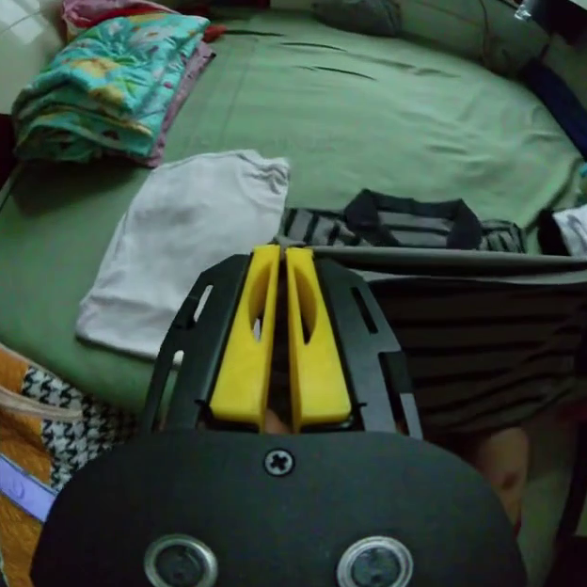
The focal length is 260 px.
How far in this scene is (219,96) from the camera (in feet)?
2.040

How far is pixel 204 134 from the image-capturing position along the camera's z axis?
1.848 feet

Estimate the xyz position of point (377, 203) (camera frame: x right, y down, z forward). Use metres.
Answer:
(0.173, -0.179, 0.500)

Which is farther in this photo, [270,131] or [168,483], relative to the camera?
[270,131]

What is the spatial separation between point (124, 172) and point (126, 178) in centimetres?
2.1

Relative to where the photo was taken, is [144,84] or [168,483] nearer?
[168,483]

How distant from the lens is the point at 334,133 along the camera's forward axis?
582 mm

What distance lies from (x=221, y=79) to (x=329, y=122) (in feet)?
1.366

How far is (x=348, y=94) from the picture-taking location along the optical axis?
2.152 feet

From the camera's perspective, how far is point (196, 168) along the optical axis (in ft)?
1.652

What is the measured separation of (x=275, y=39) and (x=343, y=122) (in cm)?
67.5

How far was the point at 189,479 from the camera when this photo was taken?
47mm

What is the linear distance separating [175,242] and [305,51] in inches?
37.26

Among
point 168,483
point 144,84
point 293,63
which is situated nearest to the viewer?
point 168,483

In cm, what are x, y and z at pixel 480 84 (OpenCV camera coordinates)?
(94.9, -99.7, 84.0)

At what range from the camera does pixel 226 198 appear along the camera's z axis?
0.487 metres

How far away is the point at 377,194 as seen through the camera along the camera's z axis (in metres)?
0.503

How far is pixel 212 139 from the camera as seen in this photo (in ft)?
1.830

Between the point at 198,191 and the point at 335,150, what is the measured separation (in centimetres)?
33.2

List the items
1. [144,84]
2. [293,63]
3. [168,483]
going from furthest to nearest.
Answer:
[293,63] → [144,84] → [168,483]

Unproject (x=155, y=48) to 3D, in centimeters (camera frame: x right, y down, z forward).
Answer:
(-35.4, -61.3, 42.5)

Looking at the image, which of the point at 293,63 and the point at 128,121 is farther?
the point at 293,63

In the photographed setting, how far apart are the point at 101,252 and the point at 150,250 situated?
4.53 inches
